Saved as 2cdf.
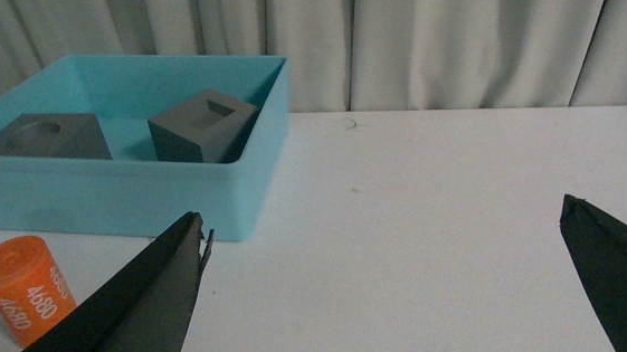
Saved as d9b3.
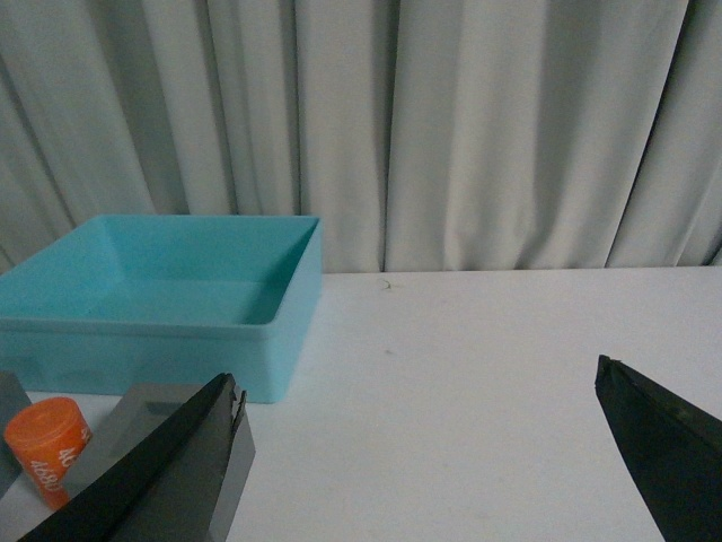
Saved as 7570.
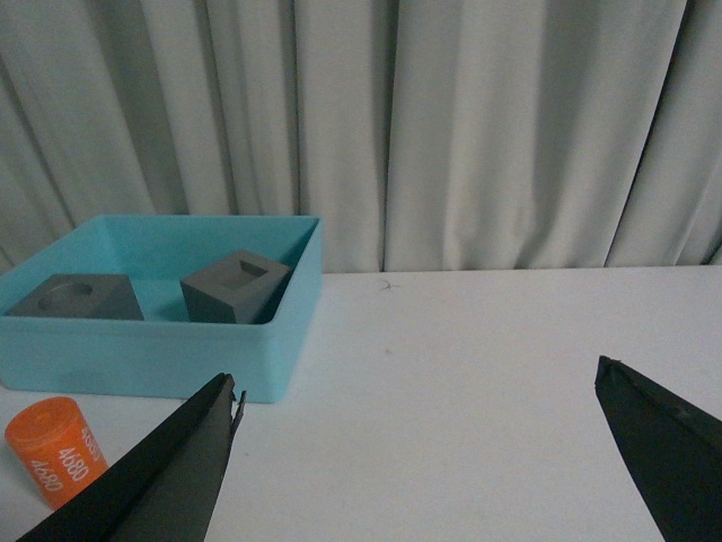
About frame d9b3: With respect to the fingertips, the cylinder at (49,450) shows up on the left side of the frame.
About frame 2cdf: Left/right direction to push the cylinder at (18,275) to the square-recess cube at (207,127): right.
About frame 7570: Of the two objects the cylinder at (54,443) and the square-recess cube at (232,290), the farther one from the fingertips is the square-recess cube.
